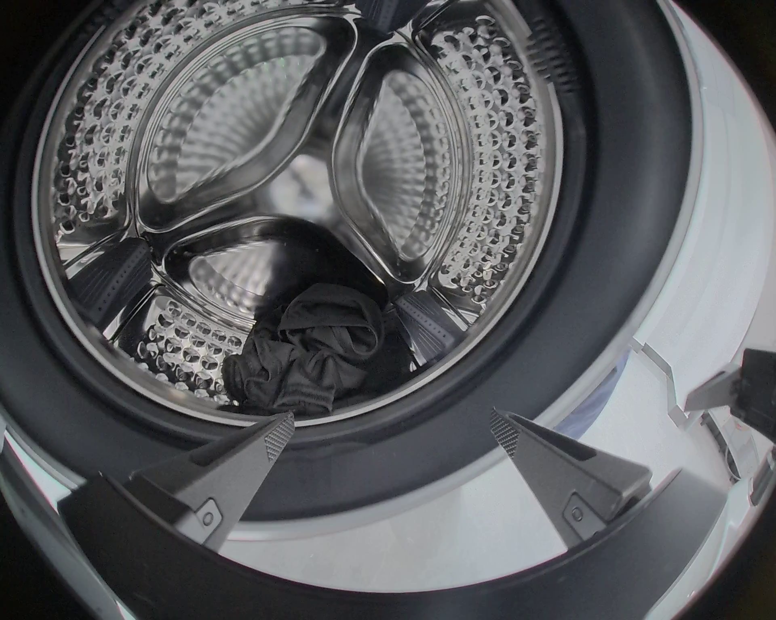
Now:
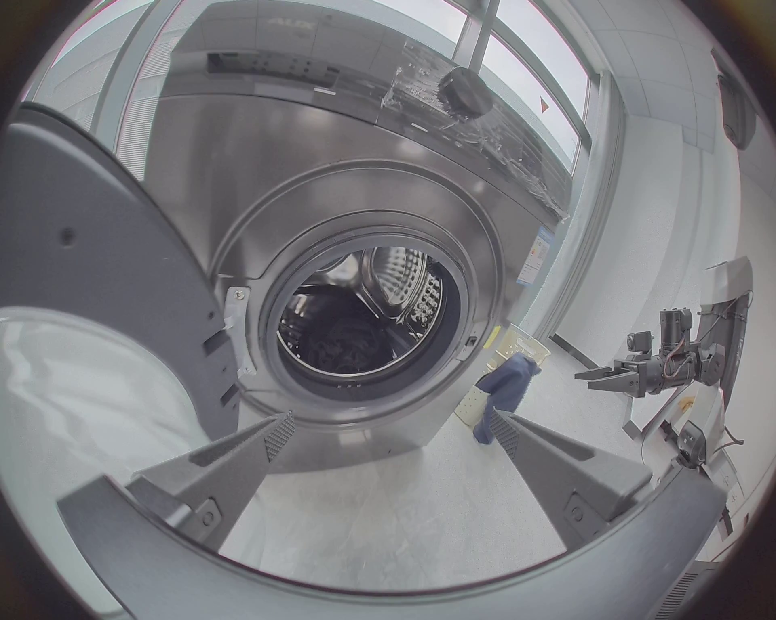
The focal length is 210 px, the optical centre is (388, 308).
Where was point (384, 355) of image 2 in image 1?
[393, 362]
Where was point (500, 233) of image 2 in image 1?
out of view
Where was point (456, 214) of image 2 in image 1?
out of view
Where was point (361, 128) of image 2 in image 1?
out of view
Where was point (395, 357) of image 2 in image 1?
[420, 366]
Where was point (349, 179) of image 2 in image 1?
out of view
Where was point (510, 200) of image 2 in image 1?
out of view
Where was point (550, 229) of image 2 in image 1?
out of view
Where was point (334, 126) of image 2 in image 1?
out of view
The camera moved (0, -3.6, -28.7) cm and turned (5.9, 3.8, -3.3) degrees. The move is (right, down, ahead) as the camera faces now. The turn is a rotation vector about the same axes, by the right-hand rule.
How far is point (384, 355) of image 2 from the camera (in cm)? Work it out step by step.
Match in image 1: (393, 362)
Lens distortion: small
Without the rotation = (393, 362) rotated by (-5.9, -3.8, 3.3) degrees = (375, 386)
Shift in y = 386 - 355 = 31 px
Pixels from centre = 386 - 308 = 78 px
Depth = (focal length * move down - pixels from centre * move ahead) / shift = (210 * (-3.6) - 78 * (-28.7)) / 31 = (-756 - (-2238.6)) / 31 = 1482.6 / 31 = 47.8 cm
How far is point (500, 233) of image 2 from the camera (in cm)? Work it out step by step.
Match in image 1: out of view, so can't triangulate
Estimated depth ≈ 27.1 cm
